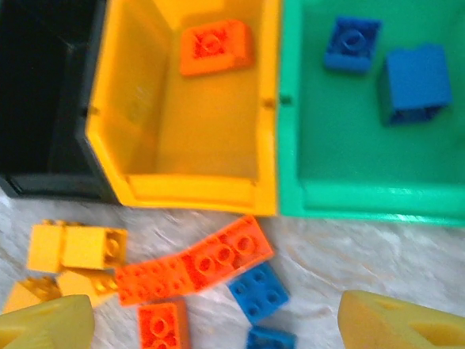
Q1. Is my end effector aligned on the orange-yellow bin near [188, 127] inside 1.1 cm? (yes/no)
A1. No.

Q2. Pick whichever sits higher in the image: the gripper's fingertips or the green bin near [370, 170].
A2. The green bin near [370, 170].

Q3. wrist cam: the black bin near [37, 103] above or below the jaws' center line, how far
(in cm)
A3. Up 2.2 cm.

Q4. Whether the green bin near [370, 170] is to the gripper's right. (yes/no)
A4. Yes.

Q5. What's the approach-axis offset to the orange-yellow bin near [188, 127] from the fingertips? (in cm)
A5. Approximately 19.5 cm.

